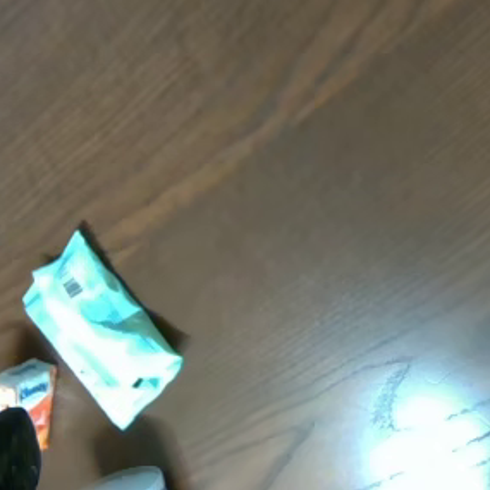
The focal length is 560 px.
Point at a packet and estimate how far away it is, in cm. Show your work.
Location: (98, 329)
Endpoints: (48, 265), (154, 399)
Apparent size = sqrt((154 - 48)^2 + (399 - 265)^2) = 171 px
Actual size: about 13.0 cm
Distance from the camera = focal length * actual size / apparent size = 560 * 13.0 / 171 = 42.6 cm
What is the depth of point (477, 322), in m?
0.373
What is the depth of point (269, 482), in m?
0.423
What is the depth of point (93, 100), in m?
0.413
